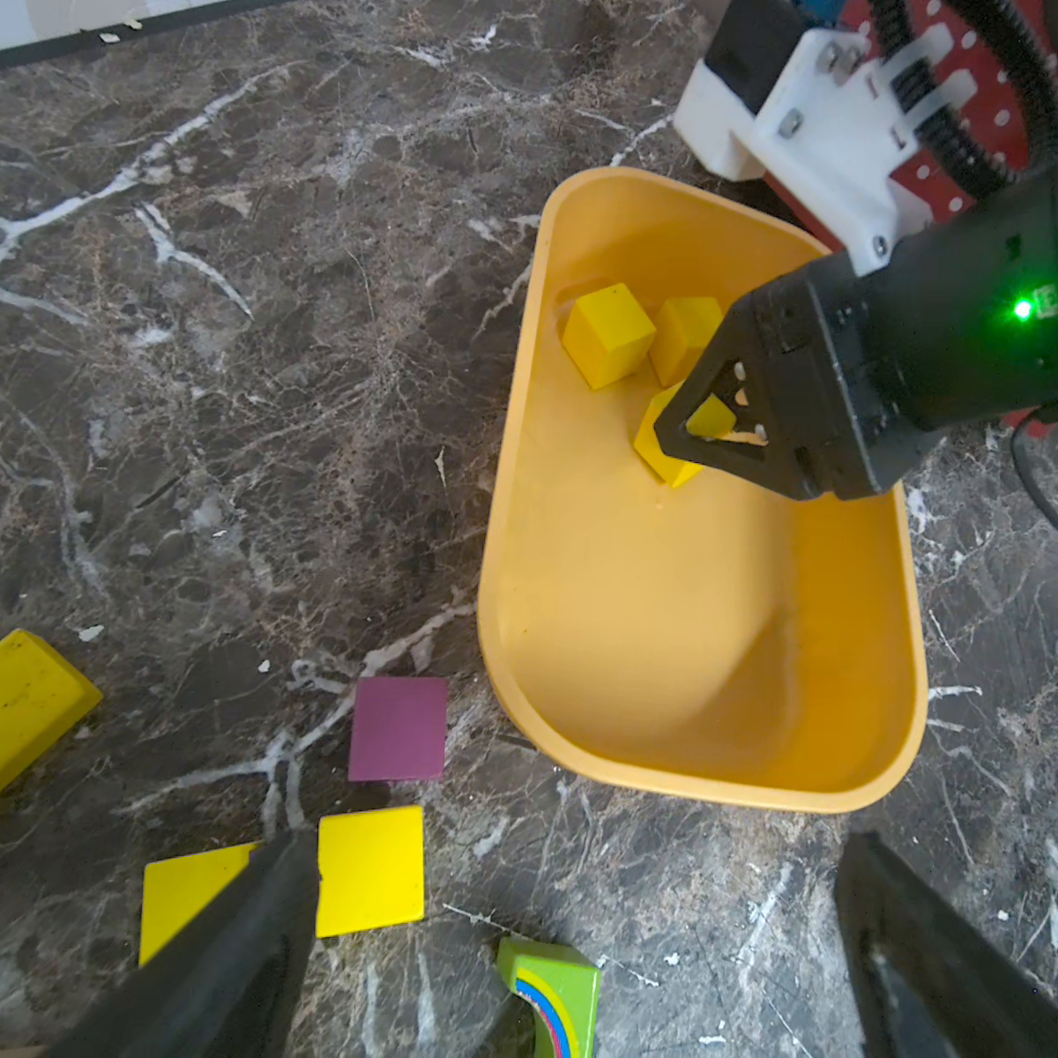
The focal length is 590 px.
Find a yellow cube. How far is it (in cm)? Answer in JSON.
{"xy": [610, 328], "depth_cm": 27.5}
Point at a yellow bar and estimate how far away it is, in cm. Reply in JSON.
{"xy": [4, 714], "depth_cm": 17.7}
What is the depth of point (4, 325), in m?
0.232
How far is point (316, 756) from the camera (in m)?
0.210
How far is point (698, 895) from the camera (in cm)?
22.9
